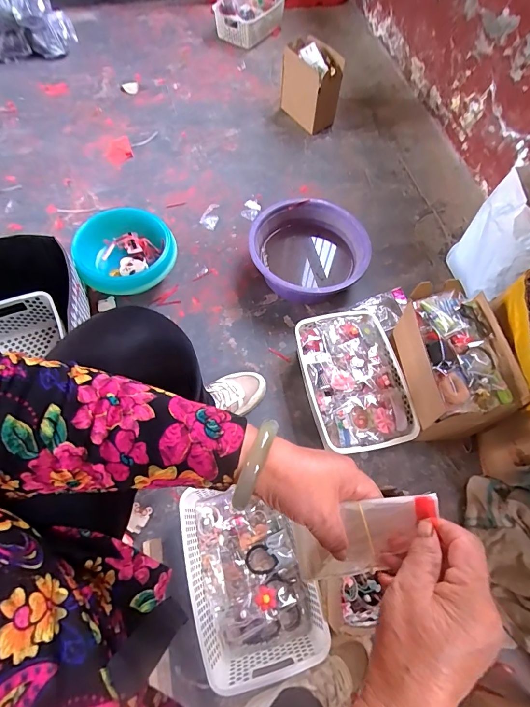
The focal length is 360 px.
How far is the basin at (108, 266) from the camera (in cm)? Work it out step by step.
Endpoints: (70, 251), (177, 251)
Actual span ≈ 26.8 cm
Span in pixels = 177 − 70 = 107 px
Distance from the camera = focal length × actual span ÷ span in pixels = 360 × 26.8 ÷ 107 = 90.2 cm
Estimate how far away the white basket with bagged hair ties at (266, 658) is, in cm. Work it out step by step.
Endpoints: (190, 488), (238, 695)
Actual span ≈ 36.9 cm
Span in pixels = √((238 − 190)² + (695 − 488)²) = 212 px
Distance from the camera = focal length × actual span ÷ span in pixels = 360 × 36.9 ÷ 212 = 62.7 cm
